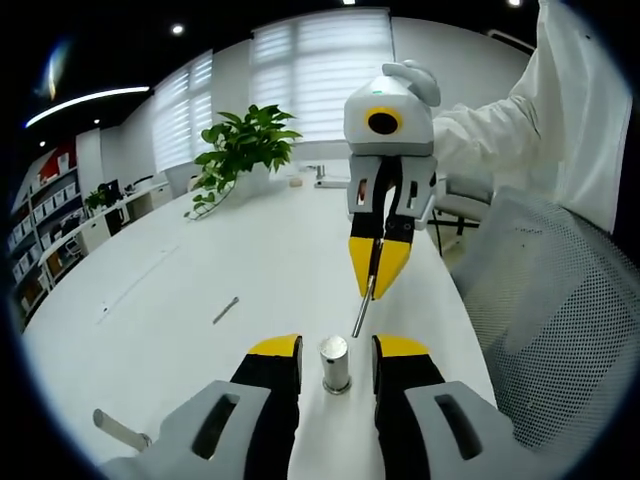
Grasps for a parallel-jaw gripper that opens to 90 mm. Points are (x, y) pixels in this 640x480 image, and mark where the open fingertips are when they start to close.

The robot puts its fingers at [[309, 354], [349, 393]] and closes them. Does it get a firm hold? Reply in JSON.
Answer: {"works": true}

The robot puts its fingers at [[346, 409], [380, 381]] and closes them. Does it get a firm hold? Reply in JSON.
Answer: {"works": false, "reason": "misses"}

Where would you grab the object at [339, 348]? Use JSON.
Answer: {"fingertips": [[309, 368], [361, 365]]}

